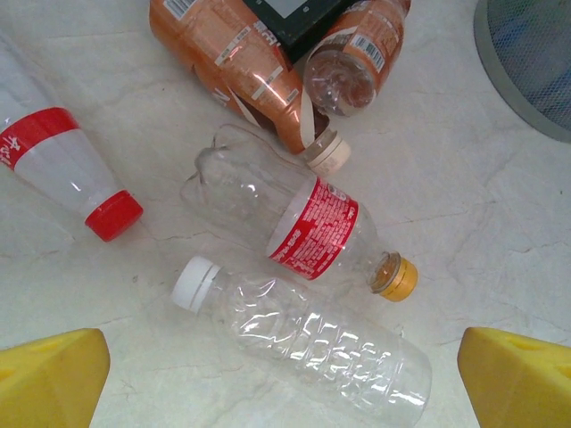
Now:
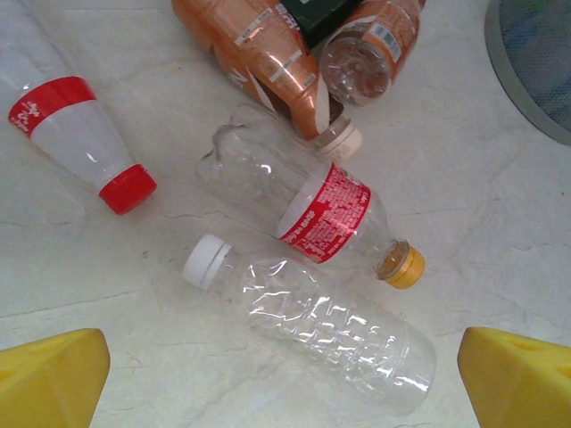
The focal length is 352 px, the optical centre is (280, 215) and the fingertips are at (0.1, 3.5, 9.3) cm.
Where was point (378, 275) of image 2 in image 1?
[372, 289]
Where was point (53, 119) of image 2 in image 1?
[35, 151]
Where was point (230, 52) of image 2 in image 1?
[211, 72]
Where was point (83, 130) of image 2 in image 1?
[67, 160]
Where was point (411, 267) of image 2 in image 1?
[404, 279]
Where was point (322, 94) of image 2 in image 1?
[306, 109]
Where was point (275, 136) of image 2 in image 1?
[258, 156]
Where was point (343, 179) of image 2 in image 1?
[329, 195]
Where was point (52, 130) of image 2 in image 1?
[35, 162]
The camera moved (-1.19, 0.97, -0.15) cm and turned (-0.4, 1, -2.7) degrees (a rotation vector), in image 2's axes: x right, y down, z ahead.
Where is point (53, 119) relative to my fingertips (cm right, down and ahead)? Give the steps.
Same point in image 1: (35, 151)
Lens distortion: small
Corrected for the turn = (35, 151) rotated by (0.4, -1, 2.7) degrees = (29, 136)
Shift in x = 29 - 53 = -24 px
Pixels from centre = 29 - 280 = -251 px
Depth = (focal length * move right - pixels from centre * move ahead) / shift = (352 * (-1.19) - (-251) * (-0.15)) / (-24) = (-418.88 - 37.65) / (-24) = -456.53 / (-24) = 19.0 cm
Right of the camera ≈ -12.5 cm
Down from the camera ≈ -5.3 cm
From the fingertips = (right, down, depth) - fingertips = (-12.5, -5.3, 19.0) - (0.1, 3.5, 9.3) = (-12.6, -8.8, 9.7) cm
Between the fingers? no
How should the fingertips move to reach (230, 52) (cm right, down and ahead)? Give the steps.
Same point in image 1: (211, 72)
Lens distortion: small
Corrected for the turn = (211, 72) rotated by (0.4, -1, 2.7) degrees = (211, 65)
Shift in x = 211 - 230 = -19 px
Pixels from centre = 211 - 280 = -69 px
Depth = (focal length * move right - pixels from centre * move ahead) / shift = (352 * (-1.19) - (-69) * (-0.15)) / (-19) = (-418.88 - 10.35) / (-19) = -429.23 / (-19) = 22.6 cm
Right of the camera = (x - centre x) * depth / focal length = (230 - 280) * 22.6 / 352 = -3.2 cm
Down from the camera = (y - centre y) * depth / focal length = (52 - 215) * 22.6 / 352 = -10.5 cm
From the fingertips = (right, down, depth) - fingertips = (-3.2, -10.5, 22.6) - (0.1, 3.5, 9.3) = (-3.3, -14.0, 13.3) cm
Between the fingers? no
